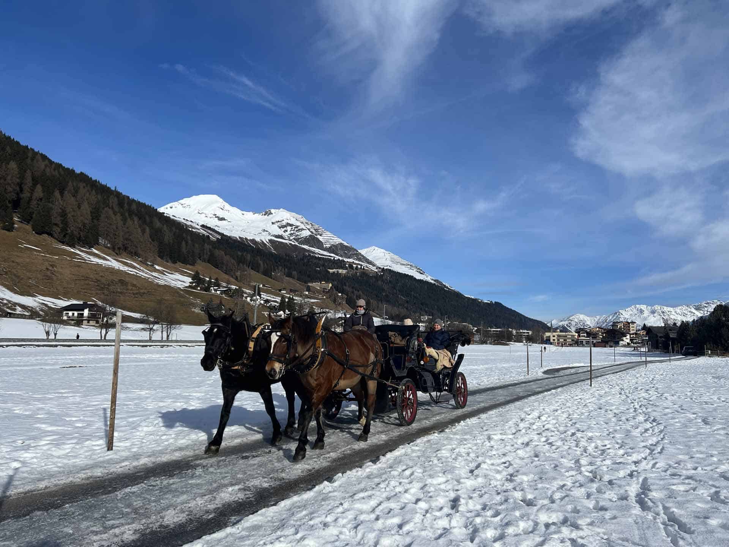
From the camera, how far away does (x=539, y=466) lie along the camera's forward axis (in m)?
6.52

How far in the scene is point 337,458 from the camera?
686 centimetres

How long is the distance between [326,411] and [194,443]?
3.09m

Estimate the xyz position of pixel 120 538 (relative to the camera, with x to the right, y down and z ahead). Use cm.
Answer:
(-238, 259, 407)

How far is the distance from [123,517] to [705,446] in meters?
9.28

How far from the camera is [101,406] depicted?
11.5 meters

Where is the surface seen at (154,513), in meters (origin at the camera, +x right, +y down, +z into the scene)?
(-2.35, 2.68, 4.67)

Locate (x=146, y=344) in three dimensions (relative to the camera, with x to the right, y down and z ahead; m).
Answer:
(-22.40, 7.31, 42.88)

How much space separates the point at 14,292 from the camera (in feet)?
233

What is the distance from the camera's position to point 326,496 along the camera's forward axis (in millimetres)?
5098

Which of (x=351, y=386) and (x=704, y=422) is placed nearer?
(x=351, y=386)

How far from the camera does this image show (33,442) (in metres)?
7.53

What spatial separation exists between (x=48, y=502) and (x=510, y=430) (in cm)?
807

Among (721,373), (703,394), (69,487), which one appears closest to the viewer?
(69,487)

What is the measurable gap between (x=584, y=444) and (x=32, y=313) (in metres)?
79.3

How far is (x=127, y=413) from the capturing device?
1047cm

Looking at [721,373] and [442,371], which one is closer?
[442,371]

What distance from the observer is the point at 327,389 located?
7.17 m

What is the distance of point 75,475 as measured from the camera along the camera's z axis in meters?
5.94

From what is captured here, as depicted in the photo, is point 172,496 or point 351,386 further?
point 351,386

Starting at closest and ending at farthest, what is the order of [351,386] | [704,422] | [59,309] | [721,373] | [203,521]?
[203,521], [351,386], [704,422], [721,373], [59,309]

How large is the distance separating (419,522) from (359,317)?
6216mm

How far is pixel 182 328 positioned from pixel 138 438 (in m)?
73.6
